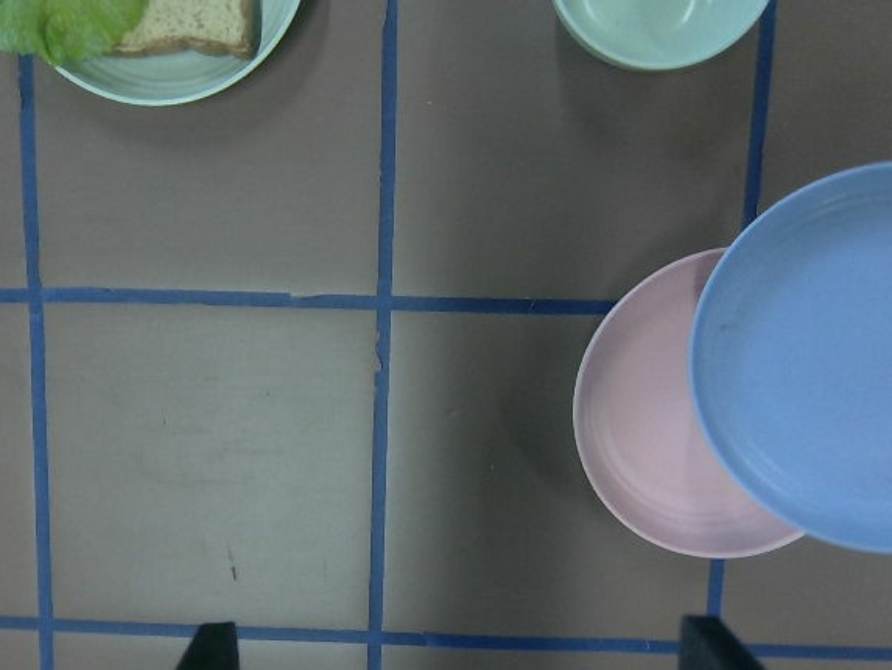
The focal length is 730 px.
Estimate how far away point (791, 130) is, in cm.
46.1
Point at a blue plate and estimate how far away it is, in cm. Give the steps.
Position in the image: (790, 354)
Edge pixels: (790, 197), (790, 521)
Apparent span = 521 - 197 = 324 px
Actual span ≈ 19.0 cm
Distance from the camera = focal length · actual span / apparent span = 730 · 19.0 / 324 = 42.8 cm
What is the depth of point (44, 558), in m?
0.517
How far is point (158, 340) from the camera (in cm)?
49.1
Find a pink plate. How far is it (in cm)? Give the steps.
Position in the image: (651, 468)
Edge pixels: (633, 289), (708, 556)
Apparent span = √((708 - 633)² + (556 - 289)²) = 277 px
Actual span ≈ 18.5 cm
Distance from the camera = focal length · actual span / apparent span = 730 · 18.5 / 277 = 48.8 cm
